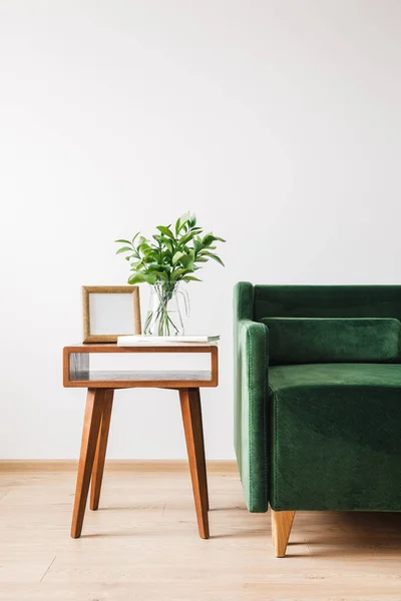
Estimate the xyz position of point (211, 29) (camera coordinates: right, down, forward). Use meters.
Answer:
(0.04, -1.11, 2.49)

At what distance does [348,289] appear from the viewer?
2.28 m

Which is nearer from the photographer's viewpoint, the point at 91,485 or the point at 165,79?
the point at 91,485

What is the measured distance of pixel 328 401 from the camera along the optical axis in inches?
60.5

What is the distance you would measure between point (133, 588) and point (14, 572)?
1.03ft

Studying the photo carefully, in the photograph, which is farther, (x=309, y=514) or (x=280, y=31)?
(x=280, y=31)

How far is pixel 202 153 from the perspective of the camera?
2.50 m

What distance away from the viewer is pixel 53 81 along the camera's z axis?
249 cm

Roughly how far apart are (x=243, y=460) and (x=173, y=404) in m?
0.80

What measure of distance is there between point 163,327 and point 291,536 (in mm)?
723

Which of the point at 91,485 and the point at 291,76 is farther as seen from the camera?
the point at 291,76

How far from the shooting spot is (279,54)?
2.49 meters

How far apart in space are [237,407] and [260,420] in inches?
20.3

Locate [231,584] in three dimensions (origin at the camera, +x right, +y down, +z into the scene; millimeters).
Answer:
(72, 668, 1429)

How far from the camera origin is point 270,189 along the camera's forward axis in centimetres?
250

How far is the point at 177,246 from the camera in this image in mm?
1936

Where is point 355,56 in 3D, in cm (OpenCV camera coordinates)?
(63, -100, 249)

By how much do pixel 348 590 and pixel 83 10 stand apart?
2307 mm

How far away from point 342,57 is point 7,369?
1.87 metres

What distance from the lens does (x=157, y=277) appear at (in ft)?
6.26

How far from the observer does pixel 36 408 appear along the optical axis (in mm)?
2484
